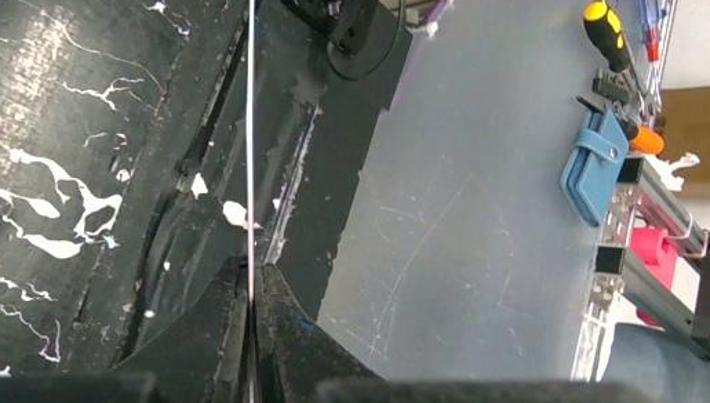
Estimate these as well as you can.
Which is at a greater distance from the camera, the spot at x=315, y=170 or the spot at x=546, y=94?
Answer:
the spot at x=546, y=94
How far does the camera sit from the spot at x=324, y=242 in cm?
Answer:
approximately 39.0cm
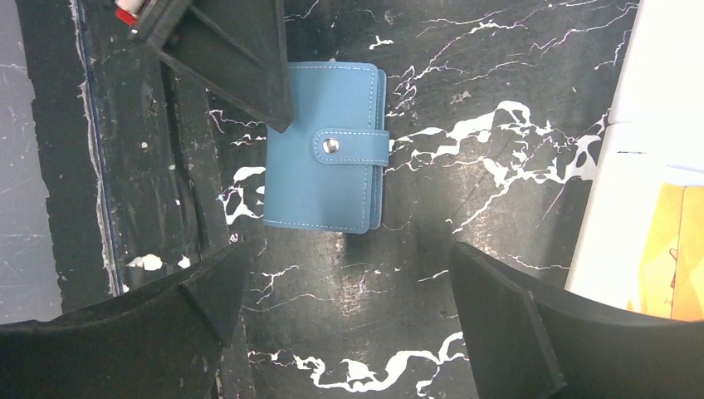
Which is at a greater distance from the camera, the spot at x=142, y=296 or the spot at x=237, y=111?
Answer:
the spot at x=237, y=111
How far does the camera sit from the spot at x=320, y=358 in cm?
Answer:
approximately 24.9cm
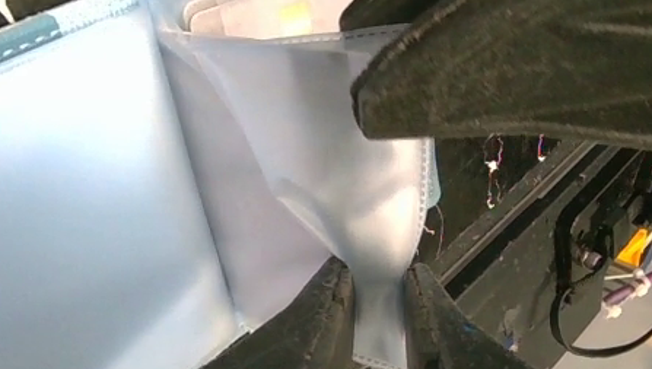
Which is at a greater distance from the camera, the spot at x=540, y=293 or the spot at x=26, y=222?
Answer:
the spot at x=540, y=293
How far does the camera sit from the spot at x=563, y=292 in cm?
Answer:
approximately 34.3cm
